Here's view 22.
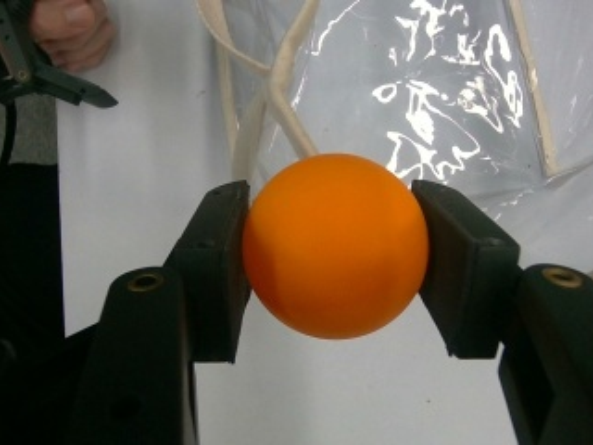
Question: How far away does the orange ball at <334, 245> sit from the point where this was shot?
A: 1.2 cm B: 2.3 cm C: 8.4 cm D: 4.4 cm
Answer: C

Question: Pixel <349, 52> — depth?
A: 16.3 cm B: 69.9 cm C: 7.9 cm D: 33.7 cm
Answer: D

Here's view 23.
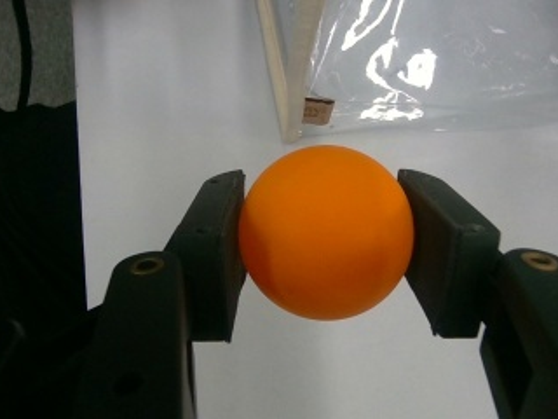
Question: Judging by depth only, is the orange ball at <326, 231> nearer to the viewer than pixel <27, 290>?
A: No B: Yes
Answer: B

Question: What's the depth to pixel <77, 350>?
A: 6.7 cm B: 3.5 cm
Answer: A

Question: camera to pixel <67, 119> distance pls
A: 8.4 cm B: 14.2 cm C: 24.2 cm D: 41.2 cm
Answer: D

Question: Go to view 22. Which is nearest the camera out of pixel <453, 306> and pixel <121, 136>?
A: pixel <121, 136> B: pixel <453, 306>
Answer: B

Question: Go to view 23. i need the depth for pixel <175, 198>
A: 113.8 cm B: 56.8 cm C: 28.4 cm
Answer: C

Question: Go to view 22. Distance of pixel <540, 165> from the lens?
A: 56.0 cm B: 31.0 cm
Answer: B

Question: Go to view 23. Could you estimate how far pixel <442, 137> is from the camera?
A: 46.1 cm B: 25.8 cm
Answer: B

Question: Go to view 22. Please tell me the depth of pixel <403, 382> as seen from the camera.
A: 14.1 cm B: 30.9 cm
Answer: B

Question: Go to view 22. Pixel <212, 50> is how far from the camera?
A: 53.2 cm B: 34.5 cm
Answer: B

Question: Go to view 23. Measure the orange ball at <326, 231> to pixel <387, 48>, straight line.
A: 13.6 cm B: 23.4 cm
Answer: B

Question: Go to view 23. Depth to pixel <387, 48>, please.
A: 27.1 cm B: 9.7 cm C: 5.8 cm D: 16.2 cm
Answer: A

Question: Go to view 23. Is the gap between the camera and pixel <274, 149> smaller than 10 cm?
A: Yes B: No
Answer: B

